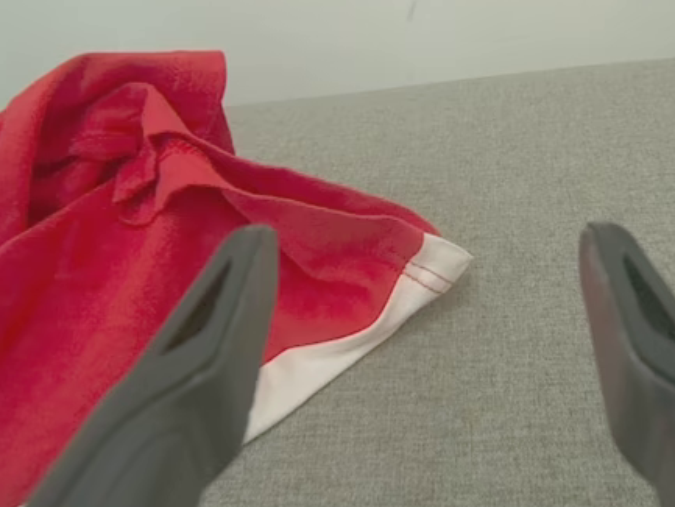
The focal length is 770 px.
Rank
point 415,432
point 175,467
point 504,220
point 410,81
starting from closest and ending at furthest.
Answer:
point 175,467, point 415,432, point 504,220, point 410,81

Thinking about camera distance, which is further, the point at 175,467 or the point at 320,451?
the point at 320,451

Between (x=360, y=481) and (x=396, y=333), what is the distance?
5.4 cm

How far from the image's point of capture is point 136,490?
74 mm

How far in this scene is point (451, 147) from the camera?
35.2cm

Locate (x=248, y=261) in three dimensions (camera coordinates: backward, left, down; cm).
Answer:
(-10.1, 1.1, 0.1)

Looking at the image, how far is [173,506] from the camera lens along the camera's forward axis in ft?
0.258

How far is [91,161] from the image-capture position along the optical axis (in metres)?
0.249

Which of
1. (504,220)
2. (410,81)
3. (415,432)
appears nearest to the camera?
(415,432)

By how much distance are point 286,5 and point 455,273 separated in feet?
1.323

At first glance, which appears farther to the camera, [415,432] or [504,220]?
[504,220]

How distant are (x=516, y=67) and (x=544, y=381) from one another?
1.323 ft

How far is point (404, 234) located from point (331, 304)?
32 mm

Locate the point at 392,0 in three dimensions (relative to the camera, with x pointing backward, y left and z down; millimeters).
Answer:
(-569, -41, -192)

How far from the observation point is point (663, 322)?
0.088 m

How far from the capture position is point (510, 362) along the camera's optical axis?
0.235m

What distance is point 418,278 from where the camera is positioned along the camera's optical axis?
0.803 ft

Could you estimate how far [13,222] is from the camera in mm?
234

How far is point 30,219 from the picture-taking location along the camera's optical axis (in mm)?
246

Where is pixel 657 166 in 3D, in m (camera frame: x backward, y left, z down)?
(-0.300, -0.131, -0.035)

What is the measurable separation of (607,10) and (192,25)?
324 mm

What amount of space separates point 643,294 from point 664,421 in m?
0.020

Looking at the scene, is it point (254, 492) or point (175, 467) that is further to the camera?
point (254, 492)
